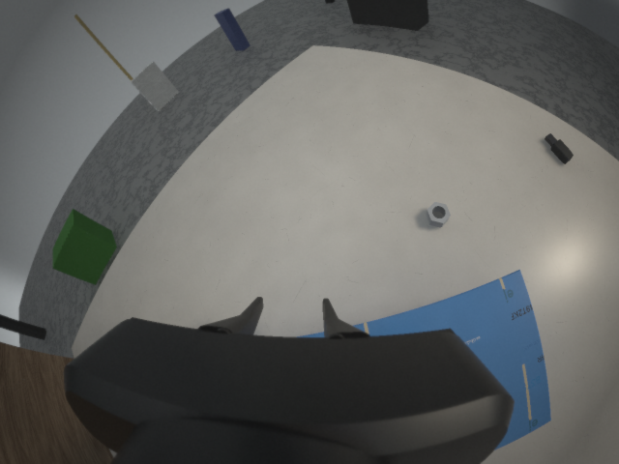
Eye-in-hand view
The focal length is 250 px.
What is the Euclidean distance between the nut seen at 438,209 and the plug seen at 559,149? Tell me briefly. Around 15.8 cm, point to point.
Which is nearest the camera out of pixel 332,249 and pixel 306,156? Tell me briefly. Pixel 332,249 is closer.
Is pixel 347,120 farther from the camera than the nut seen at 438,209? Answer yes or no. Yes
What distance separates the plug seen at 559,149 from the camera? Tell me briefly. It's roughly 14.2 cm from the lens.
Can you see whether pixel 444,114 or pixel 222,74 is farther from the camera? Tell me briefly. It's pixel 222,74.
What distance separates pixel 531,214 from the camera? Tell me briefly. Looks like 14.5 cm.
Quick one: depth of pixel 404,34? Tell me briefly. I'd estimate 136.1 cm.
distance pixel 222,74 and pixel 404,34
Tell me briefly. Close to 159.4 cm.
